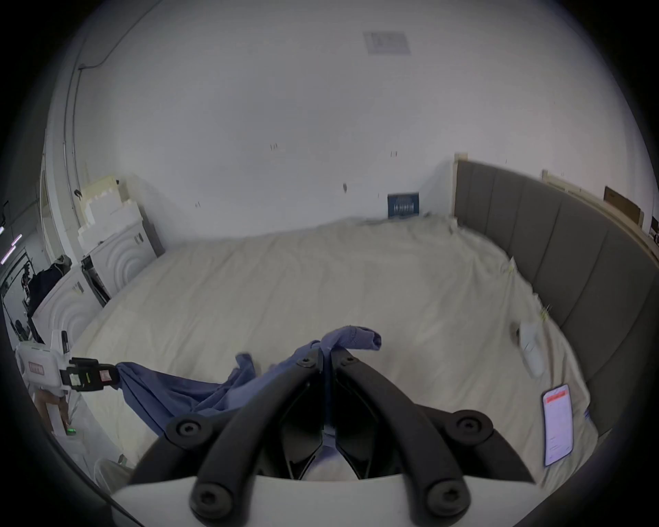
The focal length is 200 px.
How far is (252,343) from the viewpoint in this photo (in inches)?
16.86

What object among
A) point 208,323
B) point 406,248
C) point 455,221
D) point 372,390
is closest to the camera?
point 372,390

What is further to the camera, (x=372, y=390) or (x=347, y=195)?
(x=347, y=195)

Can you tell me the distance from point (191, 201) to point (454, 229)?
61.16 inches

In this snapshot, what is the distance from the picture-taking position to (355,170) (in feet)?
3.052

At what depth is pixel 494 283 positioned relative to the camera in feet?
1.380

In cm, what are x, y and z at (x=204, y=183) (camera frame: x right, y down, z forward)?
(-80.8, -51.9, 101.6)

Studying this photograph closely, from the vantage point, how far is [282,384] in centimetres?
6.7

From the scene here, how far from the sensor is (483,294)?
40.6cm

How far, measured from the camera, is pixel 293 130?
83.8 cm

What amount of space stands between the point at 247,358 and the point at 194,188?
1209 millimetres

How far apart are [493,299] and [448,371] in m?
0.243

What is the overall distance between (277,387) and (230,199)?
4.097 ft

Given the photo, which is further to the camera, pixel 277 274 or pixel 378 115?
pixel 378 115

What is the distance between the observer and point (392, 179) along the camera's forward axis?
3.066ft

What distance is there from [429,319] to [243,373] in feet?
1.388

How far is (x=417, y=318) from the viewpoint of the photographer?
0.411 m

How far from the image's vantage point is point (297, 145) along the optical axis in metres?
0.884

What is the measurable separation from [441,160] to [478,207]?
0.388 m

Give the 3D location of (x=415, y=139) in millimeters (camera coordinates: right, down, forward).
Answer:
(438, -636, 802)

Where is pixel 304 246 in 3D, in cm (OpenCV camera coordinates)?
(-11.1, -7.8, 83.7)

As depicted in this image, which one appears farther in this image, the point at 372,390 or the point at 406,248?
the point at 406,248

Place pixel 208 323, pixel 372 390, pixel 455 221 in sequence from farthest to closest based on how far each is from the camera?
pixel 455 221 → pixel 208 323 → pixel 372 390
